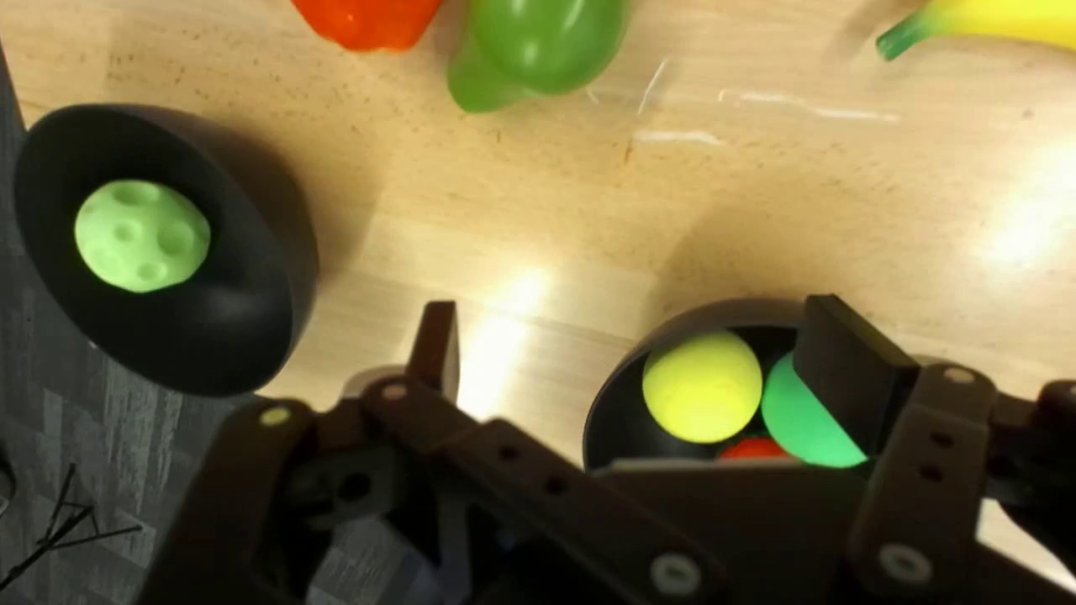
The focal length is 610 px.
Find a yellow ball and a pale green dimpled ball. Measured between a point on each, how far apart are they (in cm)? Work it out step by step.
Yellow ball: pixel (703, 387), depth ~ 28.8 cm
Pale green dimpled ball: pixel (141, 237), depth ~ 34.7 cm
Difference in the image plane ~ 31.1 cm
Depth difference = 34.7 - 28.8 = 5.9 cm
Straight-line distance = sqrt(difference in the image plane**2 + depth difference**2) = sqrt(31.1**2 + 5.9**2) = 31.7 cm
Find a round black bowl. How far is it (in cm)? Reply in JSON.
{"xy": [618, 424], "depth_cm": 33.9}
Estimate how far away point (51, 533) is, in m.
2.294
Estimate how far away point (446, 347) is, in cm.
13.6
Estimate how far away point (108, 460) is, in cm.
205.1
